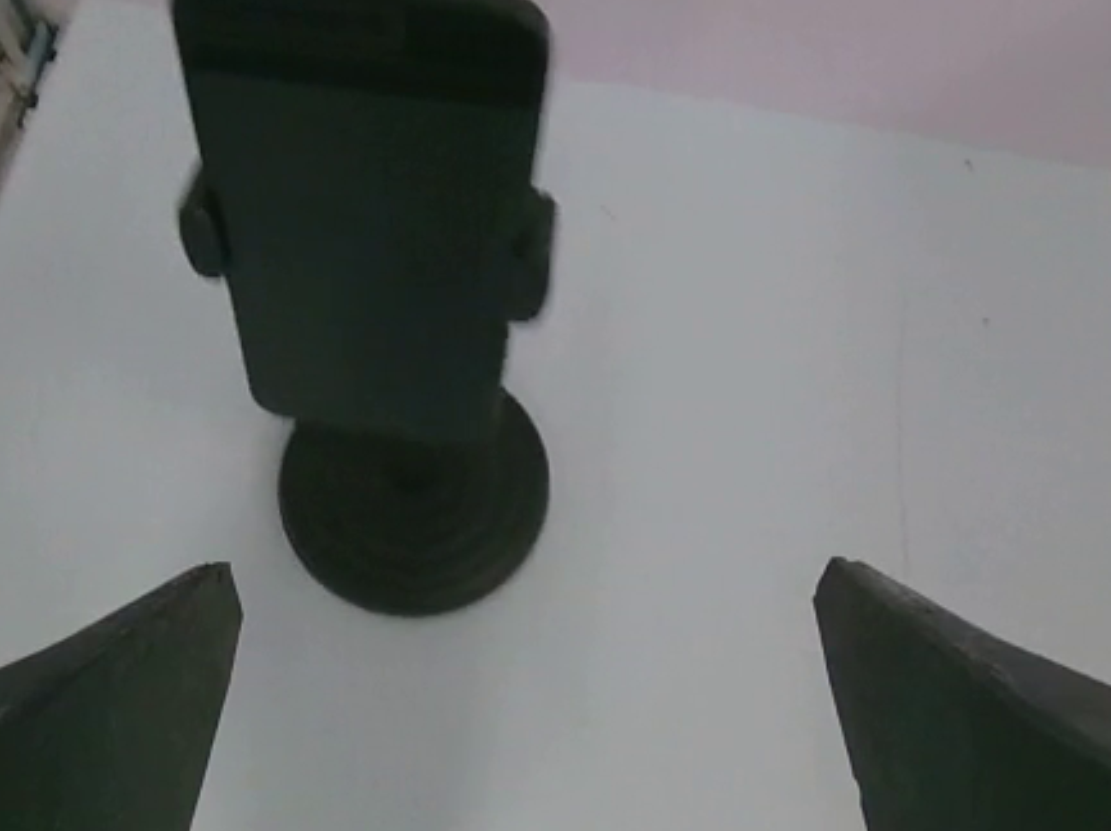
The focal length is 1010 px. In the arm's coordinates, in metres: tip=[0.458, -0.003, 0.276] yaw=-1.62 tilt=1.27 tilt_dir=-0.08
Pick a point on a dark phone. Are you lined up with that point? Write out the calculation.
Dark phone: at (370, 183)
Spot straight below the gripper: (481, 750)
Offset right in the picture ≈ -0.031 m
Offset up in the picture ≈ 0.096 m
Picture right, in the arm's axes = (cos(yaw), sin(yaw)) = (cos(-1.62), sin(-1.62)) = (-0.049, -0.999)
Picture up, in the arm's axes = (-sin(yaw), cos(yaw)) = (0.999, -0.049)
Move = offset right × picture right + offset up × picture up = -0.031 × (-0.049, -0.999) + 0.096 × (0.999, -0.049) = (0.097, 0.026) m
Goal = tip + move = (0.458, -0.003) + (0.097, 0.026) = (0.555, 0.023) m
Length of the move = √(0.097² + 0.026²) = 0.100 m
Lined up (within 0.02 m)? 0.100 ≥ 0.02, so no
